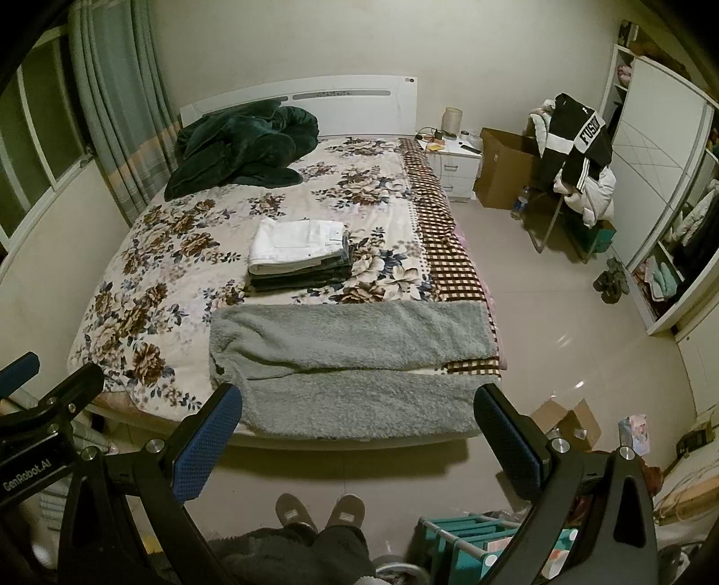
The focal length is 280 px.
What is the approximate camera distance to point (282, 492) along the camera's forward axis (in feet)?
2.64

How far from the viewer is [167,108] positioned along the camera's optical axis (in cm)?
116.9

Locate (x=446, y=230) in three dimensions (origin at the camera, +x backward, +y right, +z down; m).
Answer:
(-0.943, 0.334, -0.272)

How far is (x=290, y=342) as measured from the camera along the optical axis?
712mm

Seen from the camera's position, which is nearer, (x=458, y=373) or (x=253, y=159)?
(x=458, y=373)

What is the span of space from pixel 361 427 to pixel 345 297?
0.37 meters

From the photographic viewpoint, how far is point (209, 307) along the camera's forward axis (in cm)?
80.3

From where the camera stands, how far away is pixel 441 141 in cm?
145.2

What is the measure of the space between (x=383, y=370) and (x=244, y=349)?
1.243 ft

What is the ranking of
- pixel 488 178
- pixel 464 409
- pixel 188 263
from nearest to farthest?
pixel 464 409 < pixel 188 263 < pixel 488 178

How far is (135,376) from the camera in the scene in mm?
654

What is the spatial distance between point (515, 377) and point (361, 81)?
71.21 inches

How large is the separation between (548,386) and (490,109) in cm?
172.8

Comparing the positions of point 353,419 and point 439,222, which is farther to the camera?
point 439,222

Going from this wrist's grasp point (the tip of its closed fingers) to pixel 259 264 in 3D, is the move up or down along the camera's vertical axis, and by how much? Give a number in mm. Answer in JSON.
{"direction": "up", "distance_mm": 146}

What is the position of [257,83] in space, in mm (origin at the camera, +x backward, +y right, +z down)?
(-1216, -620, -1394)

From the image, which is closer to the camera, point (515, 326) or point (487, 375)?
point (487, 375)

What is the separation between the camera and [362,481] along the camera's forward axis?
2.722 ft

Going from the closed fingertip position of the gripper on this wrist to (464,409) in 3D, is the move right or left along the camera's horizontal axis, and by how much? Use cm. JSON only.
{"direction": "right", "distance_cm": 26.9}

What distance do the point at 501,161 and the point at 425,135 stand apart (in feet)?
1.70

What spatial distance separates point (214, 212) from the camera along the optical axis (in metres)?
1.07

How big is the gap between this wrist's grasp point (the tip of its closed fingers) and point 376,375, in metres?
0.55

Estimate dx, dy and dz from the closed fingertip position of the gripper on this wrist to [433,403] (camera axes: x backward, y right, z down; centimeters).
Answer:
(-48.8, 18.9, 20.7)

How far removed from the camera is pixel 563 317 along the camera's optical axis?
46.05 inches

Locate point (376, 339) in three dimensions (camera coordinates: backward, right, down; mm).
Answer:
(-709, 55, 93)

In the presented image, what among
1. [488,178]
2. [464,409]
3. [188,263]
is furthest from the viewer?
[488,178]

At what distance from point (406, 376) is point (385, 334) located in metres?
0.13
